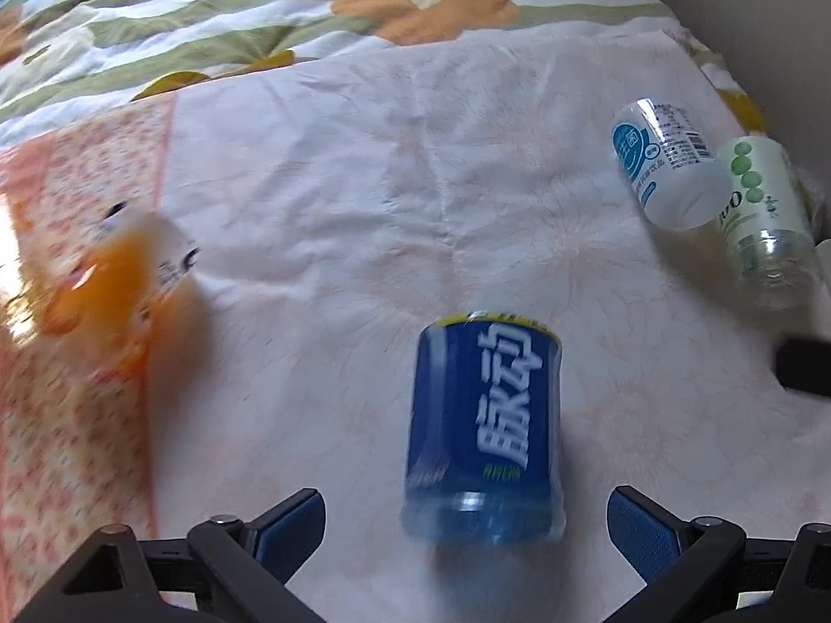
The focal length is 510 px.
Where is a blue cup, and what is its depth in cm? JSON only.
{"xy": [485, 429], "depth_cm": 17.9}
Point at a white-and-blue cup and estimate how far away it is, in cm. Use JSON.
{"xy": [670, 165], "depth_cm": 26.0}
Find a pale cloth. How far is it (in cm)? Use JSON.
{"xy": [368, 194], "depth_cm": 27.9}
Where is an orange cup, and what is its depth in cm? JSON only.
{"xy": [79, 279], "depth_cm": 17.8}
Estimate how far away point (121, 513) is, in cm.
20.4
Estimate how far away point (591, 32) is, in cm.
62.5
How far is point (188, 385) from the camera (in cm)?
23.0
